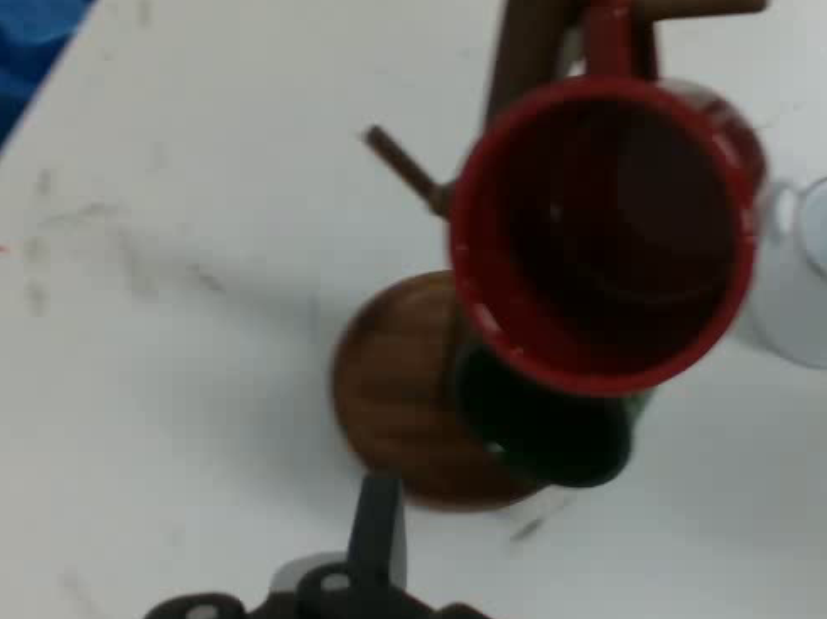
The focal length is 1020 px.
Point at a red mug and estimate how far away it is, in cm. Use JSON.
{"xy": [603, 223], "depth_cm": 39.2}
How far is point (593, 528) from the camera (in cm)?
51.7
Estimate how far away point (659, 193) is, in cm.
37.3
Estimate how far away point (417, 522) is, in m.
0.506
